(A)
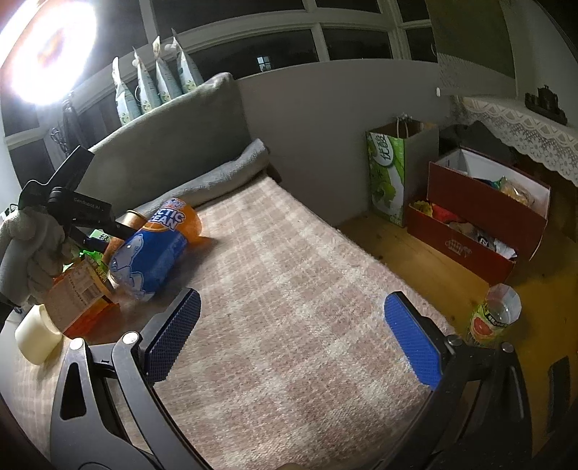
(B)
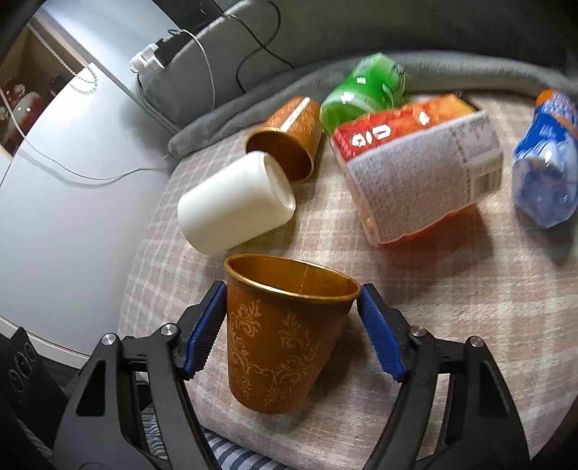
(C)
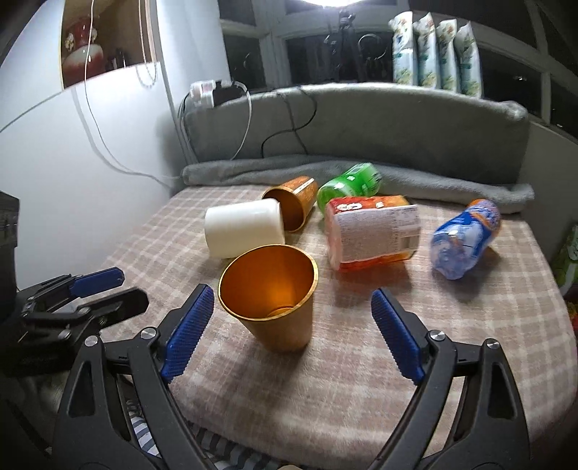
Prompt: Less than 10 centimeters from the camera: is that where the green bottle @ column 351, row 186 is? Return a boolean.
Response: False

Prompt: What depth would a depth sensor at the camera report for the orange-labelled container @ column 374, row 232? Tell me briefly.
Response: 20.5 centimeters.

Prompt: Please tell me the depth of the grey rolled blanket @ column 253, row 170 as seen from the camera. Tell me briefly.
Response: Looks like 48.5 centimeters.

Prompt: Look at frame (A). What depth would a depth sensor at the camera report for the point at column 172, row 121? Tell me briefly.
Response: Estimated at 32.1 centimeters.

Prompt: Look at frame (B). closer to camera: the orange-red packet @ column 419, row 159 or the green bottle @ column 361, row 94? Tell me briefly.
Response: The orange-red packet is the nearer one.

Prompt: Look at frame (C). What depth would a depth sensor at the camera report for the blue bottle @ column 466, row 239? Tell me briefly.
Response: Depth: 17.7 centimeters.

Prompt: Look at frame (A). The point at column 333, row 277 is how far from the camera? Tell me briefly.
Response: The point at column 333, row 277 sits about 17.3 centimeters away.

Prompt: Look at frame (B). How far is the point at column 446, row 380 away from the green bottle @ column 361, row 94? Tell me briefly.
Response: Roughly 22.1 centimeters in a straight line.

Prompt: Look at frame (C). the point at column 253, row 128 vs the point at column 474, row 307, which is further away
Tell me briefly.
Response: the point at column 253, row 128

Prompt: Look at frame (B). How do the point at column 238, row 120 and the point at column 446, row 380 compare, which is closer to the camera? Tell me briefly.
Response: That would be the point at column 446, row 380.

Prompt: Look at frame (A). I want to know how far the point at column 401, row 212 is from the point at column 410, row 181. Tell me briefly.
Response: It's about 8.6 centimeters.

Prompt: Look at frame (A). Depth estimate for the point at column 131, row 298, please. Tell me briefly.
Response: The camera is 21.6 centimeters from the point at column 131, row 298.

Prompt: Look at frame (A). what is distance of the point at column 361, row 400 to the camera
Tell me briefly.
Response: 9.5 centimeters or so.

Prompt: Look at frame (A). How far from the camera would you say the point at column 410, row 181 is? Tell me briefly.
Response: I'd estimate 46.5 centimeters.

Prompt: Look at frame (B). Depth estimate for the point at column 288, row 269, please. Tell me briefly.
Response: Somewhere near 13.9 centimeters.

